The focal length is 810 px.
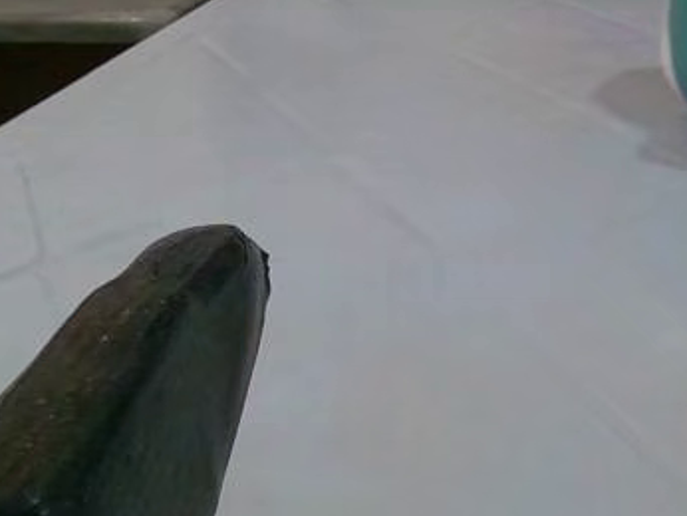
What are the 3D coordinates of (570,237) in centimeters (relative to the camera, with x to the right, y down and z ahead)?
(7.5, -0.7, 25.9)

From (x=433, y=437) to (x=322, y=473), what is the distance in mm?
27

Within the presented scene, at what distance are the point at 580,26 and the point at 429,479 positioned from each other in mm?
347

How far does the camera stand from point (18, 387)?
0.069 metres

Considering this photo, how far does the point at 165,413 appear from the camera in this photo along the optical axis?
0.073 m

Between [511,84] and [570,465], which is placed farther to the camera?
[511,84]

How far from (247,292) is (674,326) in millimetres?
158

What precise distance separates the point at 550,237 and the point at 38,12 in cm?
44.5

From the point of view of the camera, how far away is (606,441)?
0.602 ft

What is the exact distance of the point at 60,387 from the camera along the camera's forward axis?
0.068 m

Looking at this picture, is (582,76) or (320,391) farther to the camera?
(582,76)

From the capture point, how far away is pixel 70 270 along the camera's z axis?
27.2cm

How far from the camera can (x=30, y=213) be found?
12.23 inches

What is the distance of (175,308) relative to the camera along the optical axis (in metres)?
0.078

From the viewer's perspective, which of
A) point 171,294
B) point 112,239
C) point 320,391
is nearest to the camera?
point 171,294

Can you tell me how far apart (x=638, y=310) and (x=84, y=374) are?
18.7 centimetres

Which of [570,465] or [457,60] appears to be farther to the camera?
[457,60]

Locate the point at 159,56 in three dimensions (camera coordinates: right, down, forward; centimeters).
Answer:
(-10.2, -11.5, 46.6)

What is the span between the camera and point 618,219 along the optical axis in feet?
0.872

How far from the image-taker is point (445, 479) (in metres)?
0.181

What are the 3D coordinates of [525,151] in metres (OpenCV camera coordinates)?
(0.073, -0.043, 0.317)

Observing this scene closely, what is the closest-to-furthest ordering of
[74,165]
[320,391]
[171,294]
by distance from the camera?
[171,294], [320,391], [74,165]
